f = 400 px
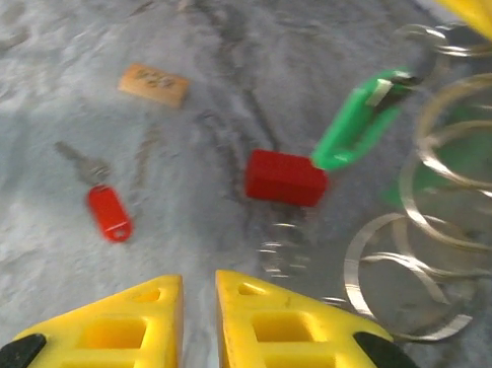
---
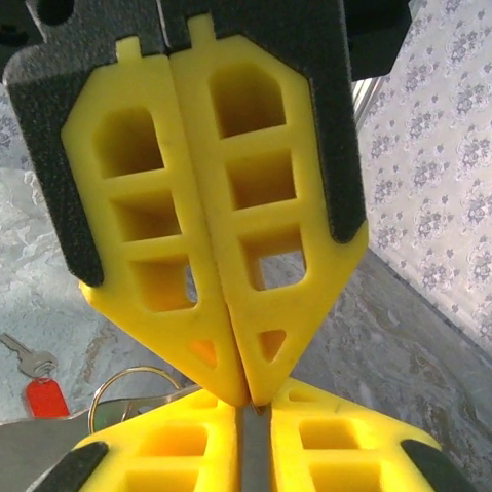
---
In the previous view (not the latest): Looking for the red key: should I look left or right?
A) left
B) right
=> A)
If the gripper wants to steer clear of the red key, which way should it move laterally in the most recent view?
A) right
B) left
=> A)
